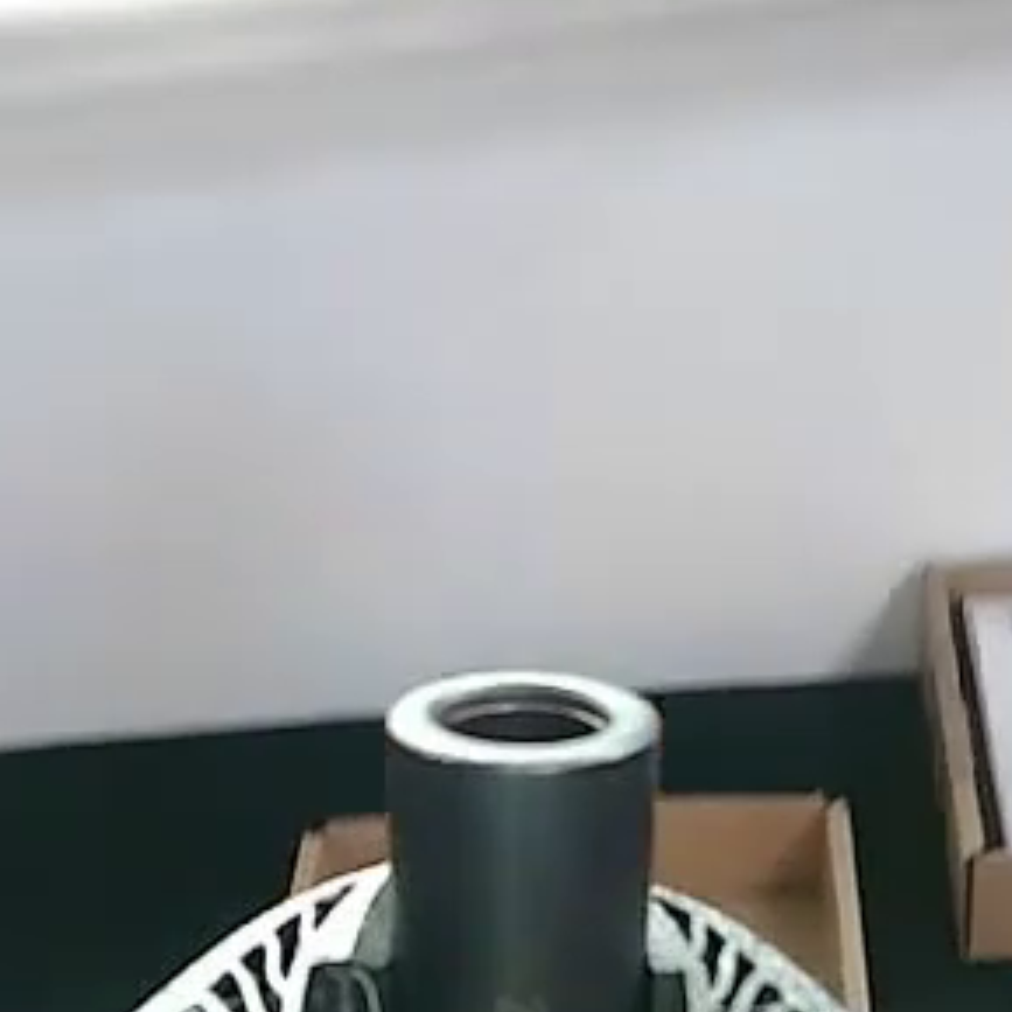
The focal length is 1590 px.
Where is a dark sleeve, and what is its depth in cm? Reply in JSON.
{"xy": [523, 821], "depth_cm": 11.1}
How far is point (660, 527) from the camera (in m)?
0.464
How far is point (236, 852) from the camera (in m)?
0.498
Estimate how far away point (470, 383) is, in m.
0.429
